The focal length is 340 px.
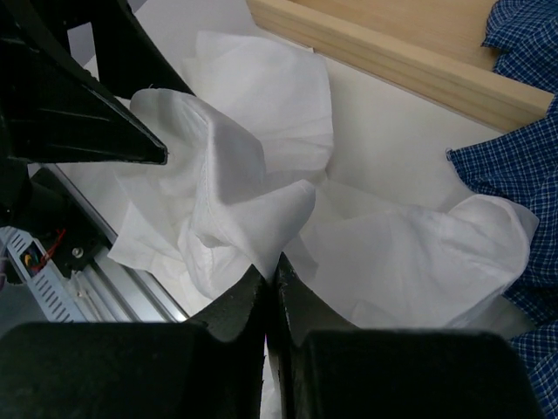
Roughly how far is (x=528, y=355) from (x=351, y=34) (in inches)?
13.41

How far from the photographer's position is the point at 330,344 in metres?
0.03

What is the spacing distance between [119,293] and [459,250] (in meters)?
0.36

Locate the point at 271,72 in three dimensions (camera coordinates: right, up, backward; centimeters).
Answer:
(-0.9, 16.4, -40.0)

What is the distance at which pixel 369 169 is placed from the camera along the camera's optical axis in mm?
365

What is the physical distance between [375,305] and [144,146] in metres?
0.21

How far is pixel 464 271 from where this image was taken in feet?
0.85

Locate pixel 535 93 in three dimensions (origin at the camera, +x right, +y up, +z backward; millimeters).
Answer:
(219, 101, -288)

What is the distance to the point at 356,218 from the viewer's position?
32.2cm

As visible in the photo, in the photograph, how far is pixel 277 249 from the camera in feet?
0.43

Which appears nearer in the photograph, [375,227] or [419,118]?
[375,227]

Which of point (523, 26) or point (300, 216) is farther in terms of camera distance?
point (523, 26)

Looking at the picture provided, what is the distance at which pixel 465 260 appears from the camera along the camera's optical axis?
25.9 cm

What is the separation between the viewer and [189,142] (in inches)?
7.86

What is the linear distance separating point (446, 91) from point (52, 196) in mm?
488

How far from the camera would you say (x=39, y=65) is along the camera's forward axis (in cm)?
16.6

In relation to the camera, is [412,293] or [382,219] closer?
[412,293]
